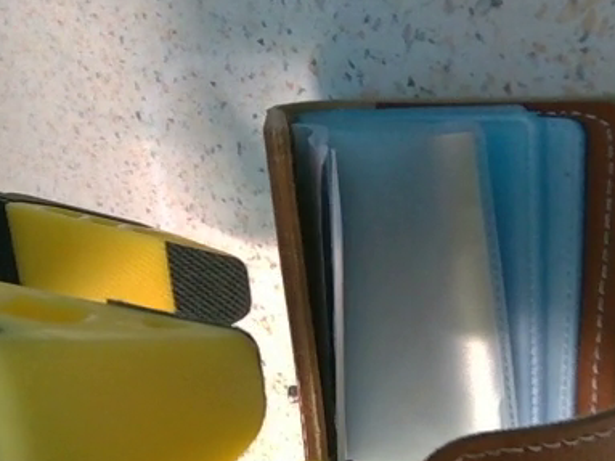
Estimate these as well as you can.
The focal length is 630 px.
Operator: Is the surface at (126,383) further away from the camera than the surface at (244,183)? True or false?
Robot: False
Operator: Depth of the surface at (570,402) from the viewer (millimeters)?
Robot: 111
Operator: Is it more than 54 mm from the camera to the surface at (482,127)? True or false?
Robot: True
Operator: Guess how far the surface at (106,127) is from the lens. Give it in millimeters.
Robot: 282
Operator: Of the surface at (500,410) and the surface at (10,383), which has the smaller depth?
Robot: surface at (10,383)
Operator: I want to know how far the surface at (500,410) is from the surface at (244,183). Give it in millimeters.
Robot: 113
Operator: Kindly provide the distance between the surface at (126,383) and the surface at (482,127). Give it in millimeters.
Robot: 72
